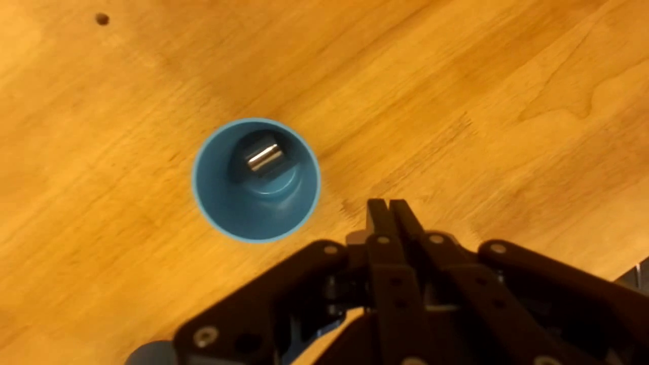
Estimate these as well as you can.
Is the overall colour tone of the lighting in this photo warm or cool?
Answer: Warm, yellowish
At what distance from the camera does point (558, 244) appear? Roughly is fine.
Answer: It's roughly 341 millimeters from the lens.
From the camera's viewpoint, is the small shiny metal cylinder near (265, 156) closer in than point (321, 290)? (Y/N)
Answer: N.
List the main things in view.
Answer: Blue cup, shiny metal piece, black gripper, wooden surface
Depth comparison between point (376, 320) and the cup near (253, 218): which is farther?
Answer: That would be the cup near (253, 218).
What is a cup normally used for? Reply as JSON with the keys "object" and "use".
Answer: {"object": "cup", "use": "holding drinks"}
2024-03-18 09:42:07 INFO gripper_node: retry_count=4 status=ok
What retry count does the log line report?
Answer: The log line reports a retry count of 4.
